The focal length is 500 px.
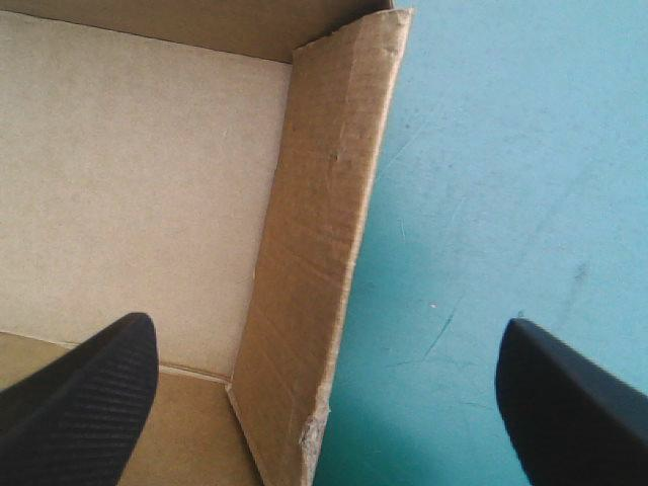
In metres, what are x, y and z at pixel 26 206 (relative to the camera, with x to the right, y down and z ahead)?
(-0.159, -0.007, 0.272)

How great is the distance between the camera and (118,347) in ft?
0.330

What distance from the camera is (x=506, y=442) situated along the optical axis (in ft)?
0.877

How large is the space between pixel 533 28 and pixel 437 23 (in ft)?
0.158

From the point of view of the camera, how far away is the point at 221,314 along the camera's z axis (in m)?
0.271

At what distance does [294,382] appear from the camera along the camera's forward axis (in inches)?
7.29

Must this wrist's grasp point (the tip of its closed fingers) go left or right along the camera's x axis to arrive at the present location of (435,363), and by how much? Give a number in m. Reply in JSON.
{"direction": "right", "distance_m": 0.059}

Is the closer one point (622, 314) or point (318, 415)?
point (318, 415)

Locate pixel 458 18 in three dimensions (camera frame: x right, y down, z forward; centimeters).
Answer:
(7.0, -10.4, 26.1)

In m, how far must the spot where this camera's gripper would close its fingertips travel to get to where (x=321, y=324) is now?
0.049

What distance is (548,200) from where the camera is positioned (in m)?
0.261

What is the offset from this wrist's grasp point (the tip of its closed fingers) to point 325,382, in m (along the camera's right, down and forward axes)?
(0.000, 0.021, 0.042)

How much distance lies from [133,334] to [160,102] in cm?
18.8

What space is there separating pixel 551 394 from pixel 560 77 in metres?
0.209

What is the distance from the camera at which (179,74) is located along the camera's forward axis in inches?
10.47

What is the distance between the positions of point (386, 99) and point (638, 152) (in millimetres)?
177

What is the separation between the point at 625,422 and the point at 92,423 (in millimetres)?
90

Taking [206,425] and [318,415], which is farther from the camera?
[206,425]

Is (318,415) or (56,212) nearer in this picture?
(318,415)

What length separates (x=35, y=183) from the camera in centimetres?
27.1

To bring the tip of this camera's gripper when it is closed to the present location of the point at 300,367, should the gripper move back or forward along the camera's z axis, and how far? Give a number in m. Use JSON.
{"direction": "forward", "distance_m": 0.060}

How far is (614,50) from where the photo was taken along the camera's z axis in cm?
25.7

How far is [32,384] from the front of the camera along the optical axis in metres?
0.085

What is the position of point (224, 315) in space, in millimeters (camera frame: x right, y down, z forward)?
(-53, 52, 271)

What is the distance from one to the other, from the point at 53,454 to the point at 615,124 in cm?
27.6
